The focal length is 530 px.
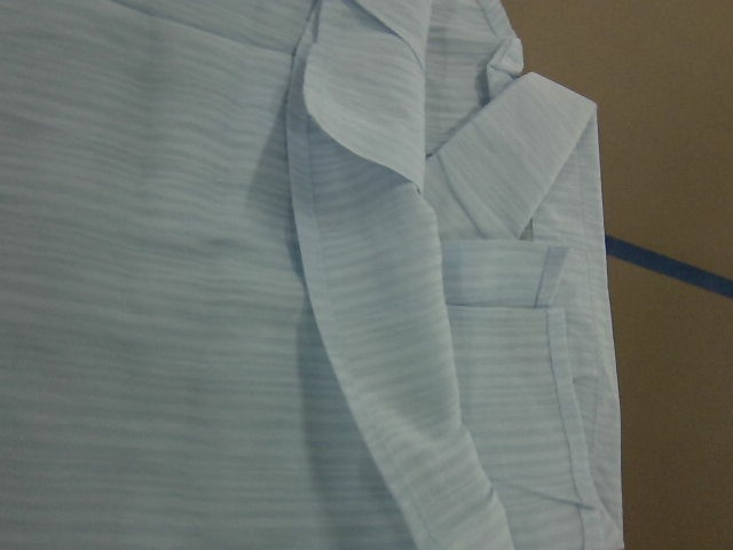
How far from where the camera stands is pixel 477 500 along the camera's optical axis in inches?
7.49

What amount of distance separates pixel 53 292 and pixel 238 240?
0.199ft

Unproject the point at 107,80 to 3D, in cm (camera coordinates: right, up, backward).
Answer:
(-9.3, 6.9, -18.8)

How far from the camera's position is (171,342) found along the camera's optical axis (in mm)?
175

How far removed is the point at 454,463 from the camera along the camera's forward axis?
0.190m

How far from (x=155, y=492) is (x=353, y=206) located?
11.8cm

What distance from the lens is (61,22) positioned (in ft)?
0.610

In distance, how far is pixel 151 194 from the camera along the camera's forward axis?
18.5 cm

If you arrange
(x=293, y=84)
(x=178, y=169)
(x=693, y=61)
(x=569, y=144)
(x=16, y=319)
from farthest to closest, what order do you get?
(x=693, y=61)
(x=569, y=144)
(x=293, y=84)
(x=178, y=169)
(x=16, y=319)

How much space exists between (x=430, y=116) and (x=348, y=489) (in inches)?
6.16

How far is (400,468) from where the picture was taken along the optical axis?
184 mm

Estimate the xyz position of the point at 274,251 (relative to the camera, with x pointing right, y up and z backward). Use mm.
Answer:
(-34, 8, -193)

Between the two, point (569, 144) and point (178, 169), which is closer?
point (178, 169)

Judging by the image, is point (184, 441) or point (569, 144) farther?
point (569, 144)

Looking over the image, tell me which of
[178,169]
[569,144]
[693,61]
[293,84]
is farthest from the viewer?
[693,61]

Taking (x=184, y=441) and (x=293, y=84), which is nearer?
(x=184, y=441)

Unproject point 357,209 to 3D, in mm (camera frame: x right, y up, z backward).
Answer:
(-4, 24, -202)

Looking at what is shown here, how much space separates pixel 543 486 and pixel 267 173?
6.37 inches

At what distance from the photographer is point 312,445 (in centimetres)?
18.1

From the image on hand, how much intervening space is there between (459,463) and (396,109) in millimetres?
140

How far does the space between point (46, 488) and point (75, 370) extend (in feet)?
0.115

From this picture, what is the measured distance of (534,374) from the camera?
0.220m

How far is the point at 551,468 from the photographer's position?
21.1 cm
